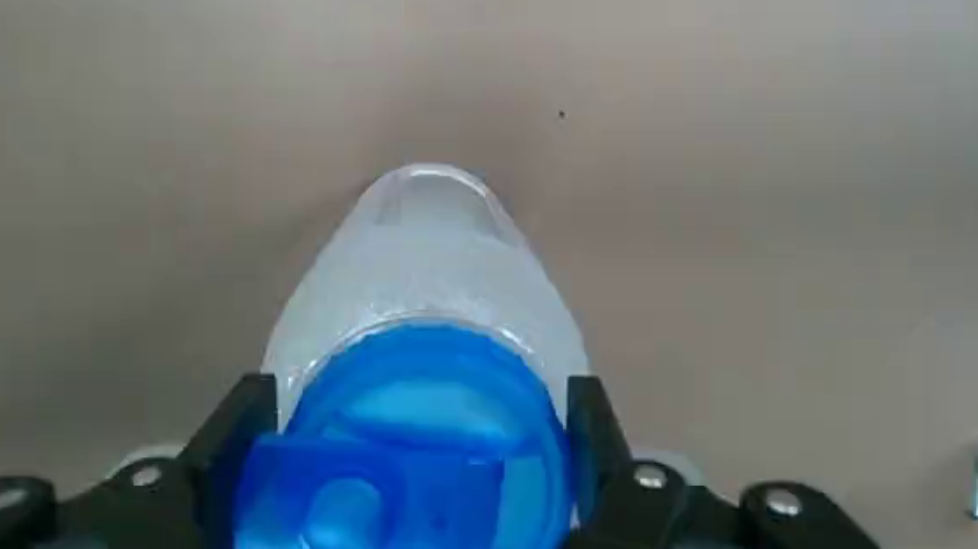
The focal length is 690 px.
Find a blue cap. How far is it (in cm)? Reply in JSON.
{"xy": [416, 468], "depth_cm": 12.1}
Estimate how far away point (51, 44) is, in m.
0.36
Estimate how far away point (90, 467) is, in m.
0.39
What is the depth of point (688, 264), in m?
0.40
